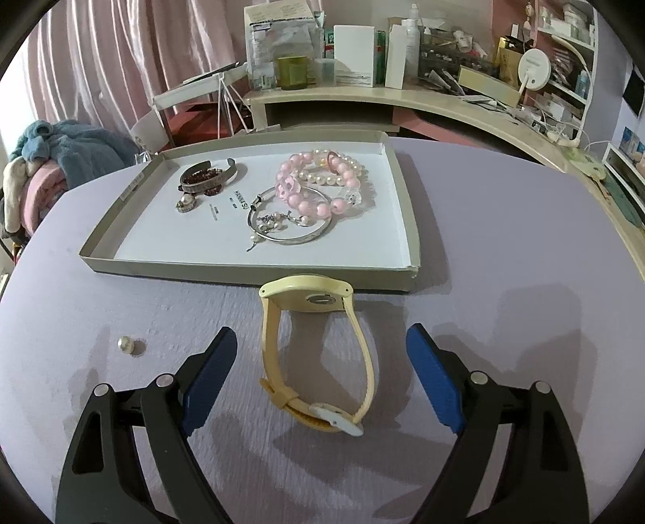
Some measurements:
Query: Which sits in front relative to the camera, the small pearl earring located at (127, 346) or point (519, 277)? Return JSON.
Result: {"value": "small pearl earring located at (127, 346)"}
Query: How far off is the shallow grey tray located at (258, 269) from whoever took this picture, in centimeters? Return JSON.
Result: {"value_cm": 13.8}
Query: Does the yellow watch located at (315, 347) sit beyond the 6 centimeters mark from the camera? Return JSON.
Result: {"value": true}
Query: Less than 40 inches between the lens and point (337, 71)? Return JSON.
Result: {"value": true}
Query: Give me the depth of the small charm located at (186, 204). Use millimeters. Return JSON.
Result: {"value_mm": 214}
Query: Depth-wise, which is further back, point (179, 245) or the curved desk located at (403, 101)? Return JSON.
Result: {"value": "curved desk located at (403, 101)"}
